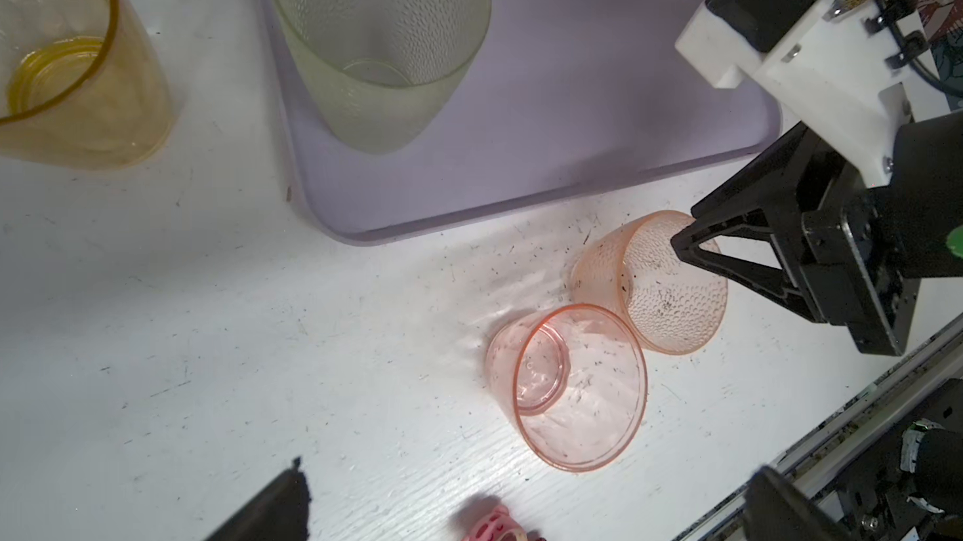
(1) The tray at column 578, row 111, relative to the gripper: left side or right side?
Solution: Right.
(2) Is the amber tumbler at column 31, row 75 rightward of where the gripper currently is?
Solution: Nope.
(3) Tell me how much farther the gripper must advance to line up with the amber tumbler at column 31, row 75. No need to be exact.
Solution: 16 cm.
(4) To grab the small frosted tumbler at column 565, row 368, do I steer left or right?
Solution: Right.
(5) From the camera's perspective on the wrist, up or down to point at the amber tumbler at column 31, row 75?
Solution: Up.
(6) Find the depth of the small frosted tumbler at column 565, row 368. No need to be exact.
Solution: 28 cm.
